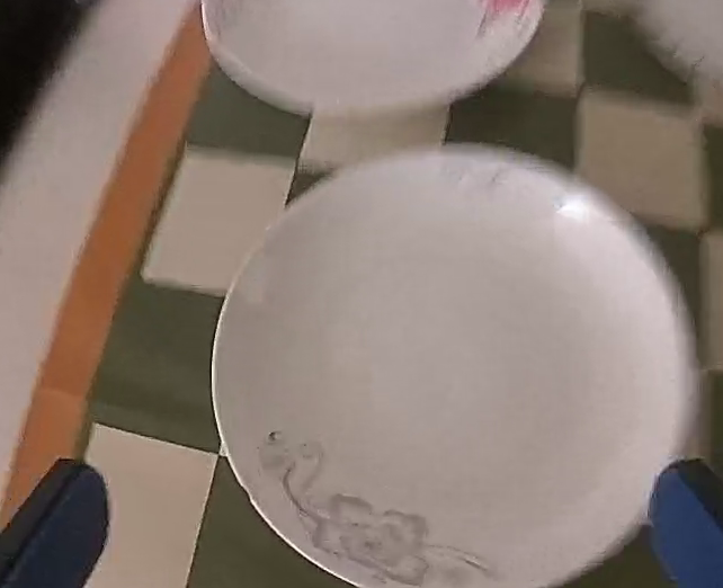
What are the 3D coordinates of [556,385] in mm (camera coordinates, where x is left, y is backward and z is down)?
(-95, -329, 45)

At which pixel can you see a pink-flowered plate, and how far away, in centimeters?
(373, 2), 44.1 centimeters

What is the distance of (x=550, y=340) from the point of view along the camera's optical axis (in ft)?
1.109

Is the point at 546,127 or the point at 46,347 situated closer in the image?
the point at 46,347

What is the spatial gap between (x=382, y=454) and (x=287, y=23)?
287mm

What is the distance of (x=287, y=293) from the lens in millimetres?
334

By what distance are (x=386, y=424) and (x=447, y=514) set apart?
52mm

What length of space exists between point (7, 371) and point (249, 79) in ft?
0.701

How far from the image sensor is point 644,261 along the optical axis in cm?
32.1

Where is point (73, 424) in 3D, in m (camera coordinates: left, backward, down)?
(0.149, -0.333, 0.068)

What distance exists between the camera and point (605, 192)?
0.373 metres

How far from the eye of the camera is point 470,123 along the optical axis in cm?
39.5

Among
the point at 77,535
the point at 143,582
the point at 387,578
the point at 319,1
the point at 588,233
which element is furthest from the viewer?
the point at 319,1

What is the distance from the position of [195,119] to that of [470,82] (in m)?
0.167

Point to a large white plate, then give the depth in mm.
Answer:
(454, 368), 336 mm

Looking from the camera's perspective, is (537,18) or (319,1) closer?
(537,18)

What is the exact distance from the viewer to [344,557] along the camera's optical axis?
0.263m

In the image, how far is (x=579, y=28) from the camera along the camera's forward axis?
1.389ft

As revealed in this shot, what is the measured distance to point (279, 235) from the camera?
1.075 feet
